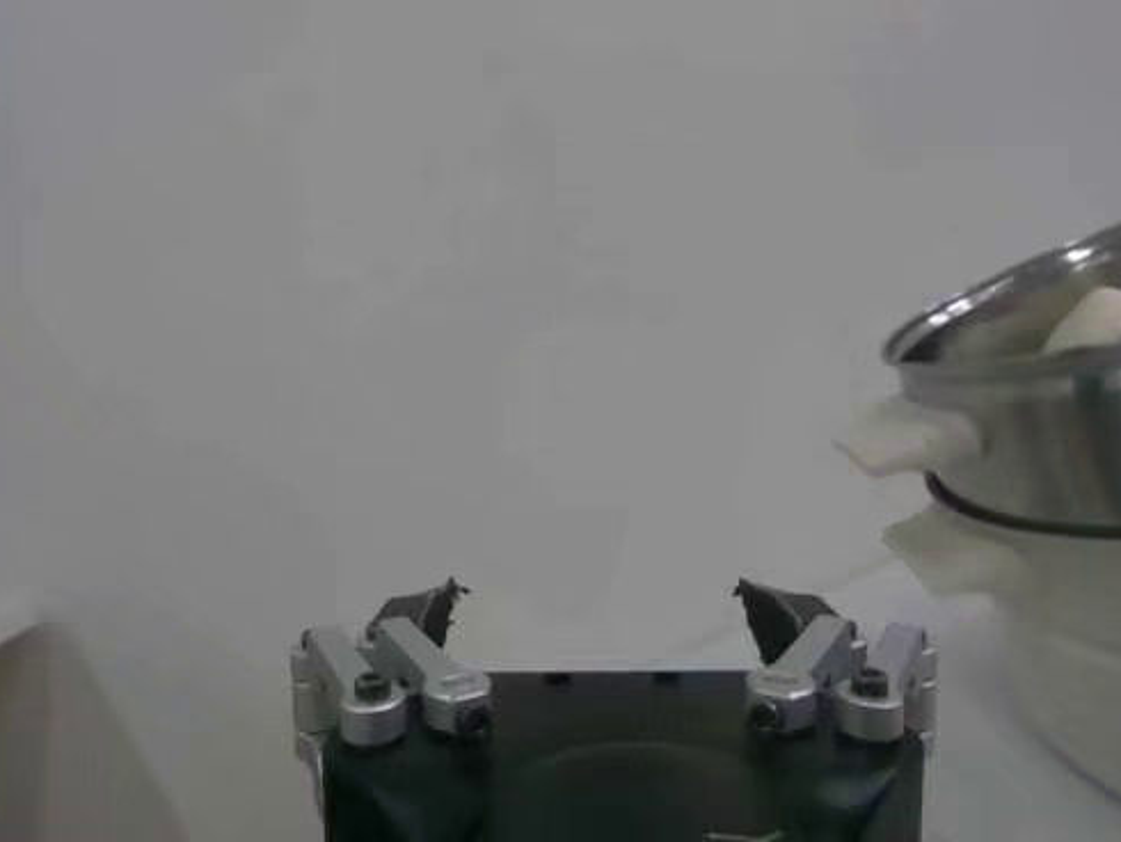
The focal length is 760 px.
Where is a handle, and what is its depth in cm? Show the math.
Location: (909, 438)
Edge pixels: (836, 444), (976, 425)
Size in the image = sqrt((976 - 836)^2 + (444 - 425)^2) = 141 px
Actual size ≈ 6.0 cm
Depth = focal length * actual size / size in the image = 760 * 6.0 / 141 = 32.3 cm
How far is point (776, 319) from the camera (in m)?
0.610
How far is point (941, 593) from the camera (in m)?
0.326
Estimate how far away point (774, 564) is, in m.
0.646
